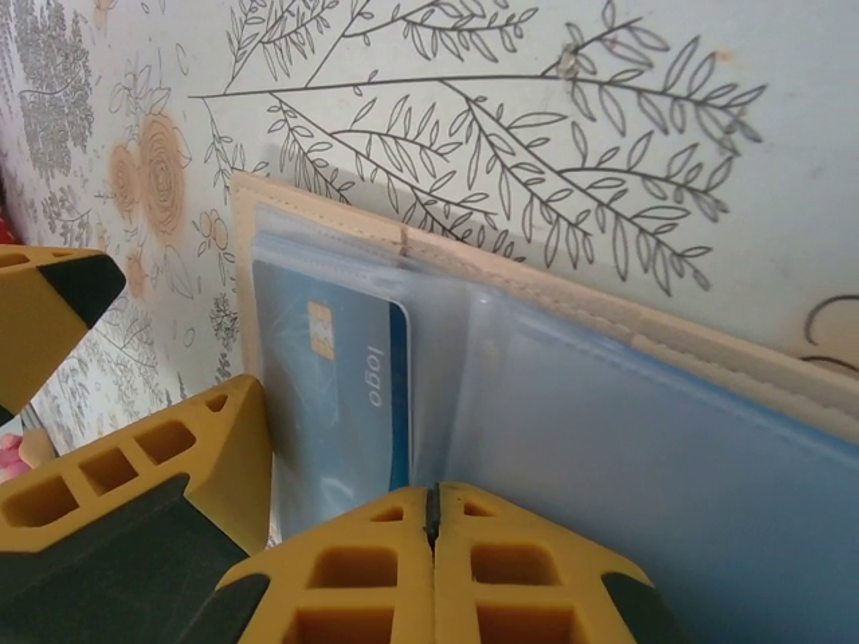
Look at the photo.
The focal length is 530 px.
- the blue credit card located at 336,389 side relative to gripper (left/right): left
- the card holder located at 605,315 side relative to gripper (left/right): right
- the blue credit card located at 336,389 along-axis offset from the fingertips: 3 cm
